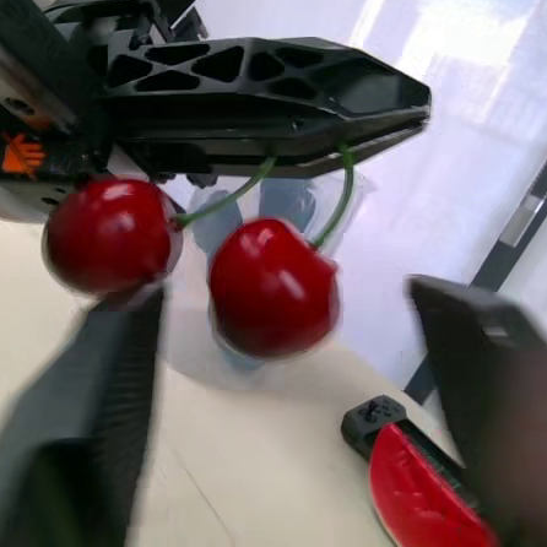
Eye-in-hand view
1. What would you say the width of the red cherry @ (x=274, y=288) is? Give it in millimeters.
~28 mm
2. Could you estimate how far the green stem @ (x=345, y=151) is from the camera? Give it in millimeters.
~103 mm
